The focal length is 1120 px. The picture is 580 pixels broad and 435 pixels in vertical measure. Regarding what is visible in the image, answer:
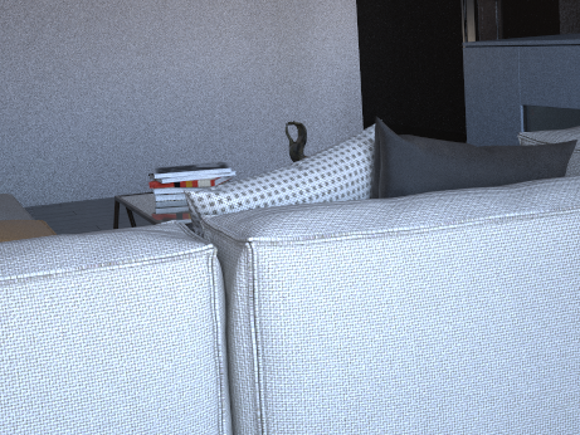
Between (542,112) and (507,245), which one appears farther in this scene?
(542,112)

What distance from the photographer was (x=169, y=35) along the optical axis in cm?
686

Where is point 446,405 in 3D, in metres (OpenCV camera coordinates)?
(0.25, 0.30, 1.81)

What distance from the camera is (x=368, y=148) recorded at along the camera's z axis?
2190mm

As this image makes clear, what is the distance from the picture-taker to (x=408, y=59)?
33.0ft

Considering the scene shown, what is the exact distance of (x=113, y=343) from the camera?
1.64m

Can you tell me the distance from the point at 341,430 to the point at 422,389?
0.14 m

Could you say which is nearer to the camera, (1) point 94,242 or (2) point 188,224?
(1) point 94,242

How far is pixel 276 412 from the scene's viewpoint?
5.75ft

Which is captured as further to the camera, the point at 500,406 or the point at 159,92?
the point at 159,92

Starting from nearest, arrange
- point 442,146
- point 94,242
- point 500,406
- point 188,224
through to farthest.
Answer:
point 94,242
point 500,406
point 442,146
point 188,224

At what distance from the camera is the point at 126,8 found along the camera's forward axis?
266 inches

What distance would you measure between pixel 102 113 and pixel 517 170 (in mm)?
4889

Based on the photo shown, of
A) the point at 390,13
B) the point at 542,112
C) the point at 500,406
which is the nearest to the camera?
the point at 500,406

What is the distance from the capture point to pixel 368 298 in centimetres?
177

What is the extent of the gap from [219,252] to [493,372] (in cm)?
48

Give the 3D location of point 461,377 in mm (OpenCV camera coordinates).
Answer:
(273, 256, 1814)

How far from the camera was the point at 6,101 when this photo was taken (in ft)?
21.6

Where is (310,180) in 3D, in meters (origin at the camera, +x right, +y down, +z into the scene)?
(0.04, -0.07, 2.08)

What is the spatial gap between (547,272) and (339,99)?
5.50 metres

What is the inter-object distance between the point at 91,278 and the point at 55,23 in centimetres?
525

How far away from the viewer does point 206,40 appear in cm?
695

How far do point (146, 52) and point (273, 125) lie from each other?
3.13 ft
